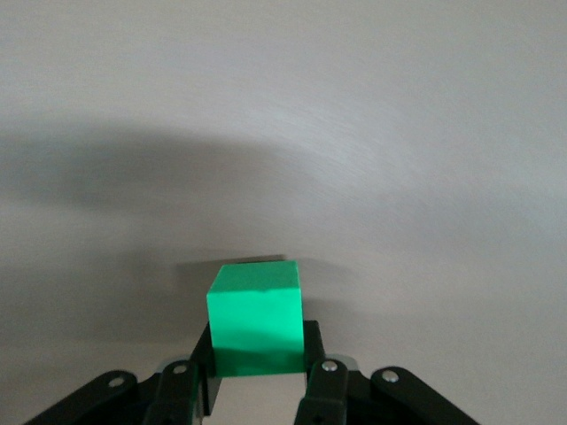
How far is the point at 273,383 to the green cube located at 257,326? Tell me briefly.

I'd say 0.064 m.

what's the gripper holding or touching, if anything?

It appears to be holding a green block between its two fingers.

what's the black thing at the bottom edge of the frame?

It's the robot's gripper, with black jointed fingers and silver screws.

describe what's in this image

A black two-fingered gripper has a green block between its fingers, over a plain light grey surface with soft shadows.

Okay, the point at 53,400 versus the green cube located at 257,326: which one's closer to the camera? Tell me briefly.

I'd say the green cube located at 257,326.

